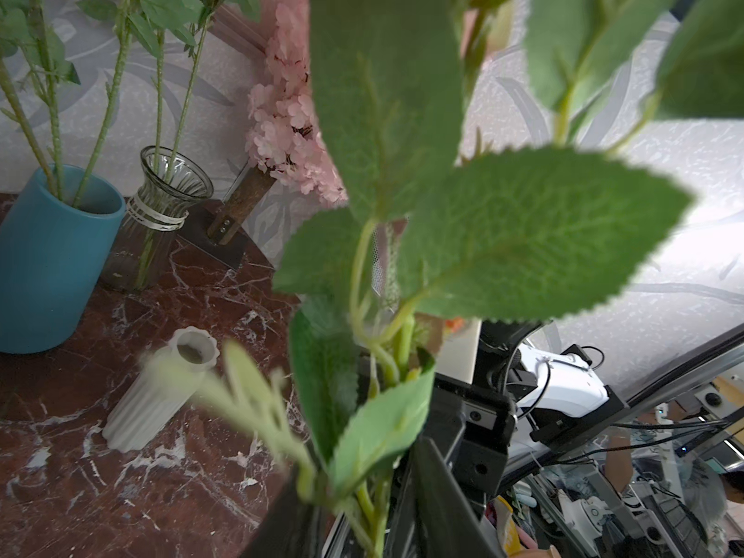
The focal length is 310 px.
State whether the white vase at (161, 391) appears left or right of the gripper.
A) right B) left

B) left

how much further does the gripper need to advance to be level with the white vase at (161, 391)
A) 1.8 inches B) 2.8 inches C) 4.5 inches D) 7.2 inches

D) 7.2 inches

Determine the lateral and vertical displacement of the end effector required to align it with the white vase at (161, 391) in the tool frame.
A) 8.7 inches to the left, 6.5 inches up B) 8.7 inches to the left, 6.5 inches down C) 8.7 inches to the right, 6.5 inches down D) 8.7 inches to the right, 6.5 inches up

B) 8.7 inches to the left, 6.5 inches down

